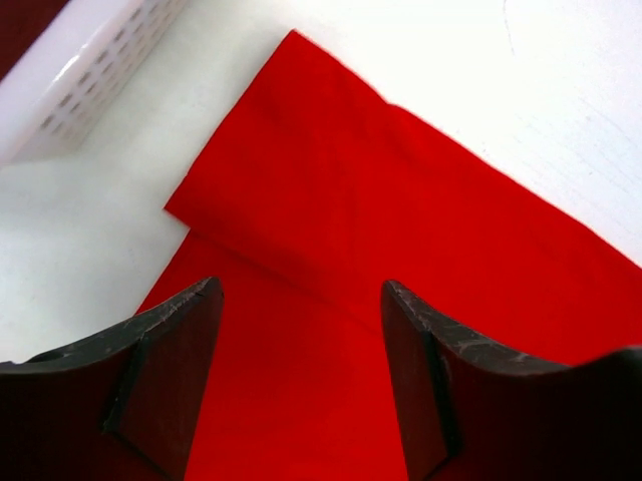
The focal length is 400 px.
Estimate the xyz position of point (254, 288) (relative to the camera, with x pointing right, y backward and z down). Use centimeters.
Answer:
(-3.2, -21.6, 2.4)

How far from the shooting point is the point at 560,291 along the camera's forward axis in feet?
0.799

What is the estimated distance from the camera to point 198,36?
8.43 inches

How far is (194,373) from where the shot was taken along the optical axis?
0.395 feet

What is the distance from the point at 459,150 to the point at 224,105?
13.9 cm

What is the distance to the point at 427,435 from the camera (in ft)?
0.291

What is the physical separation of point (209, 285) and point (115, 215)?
0.323 ft

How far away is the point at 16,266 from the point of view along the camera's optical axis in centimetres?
19.8

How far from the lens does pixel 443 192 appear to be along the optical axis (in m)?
0.232

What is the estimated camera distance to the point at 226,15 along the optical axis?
8.54 inches

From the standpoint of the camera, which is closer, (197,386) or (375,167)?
(197,386)

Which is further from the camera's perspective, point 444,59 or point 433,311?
point 444,59

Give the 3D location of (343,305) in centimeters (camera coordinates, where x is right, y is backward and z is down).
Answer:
(1.7, -22.3, 3.4)

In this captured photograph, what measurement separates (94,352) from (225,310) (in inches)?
5.29

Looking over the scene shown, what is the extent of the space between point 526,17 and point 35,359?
0.303m

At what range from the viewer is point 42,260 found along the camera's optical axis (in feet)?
0.657

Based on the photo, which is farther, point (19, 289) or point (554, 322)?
point (554, 322)

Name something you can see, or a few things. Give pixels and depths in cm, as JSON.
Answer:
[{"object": "shirt", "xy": [401, 200], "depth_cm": 22.8}]
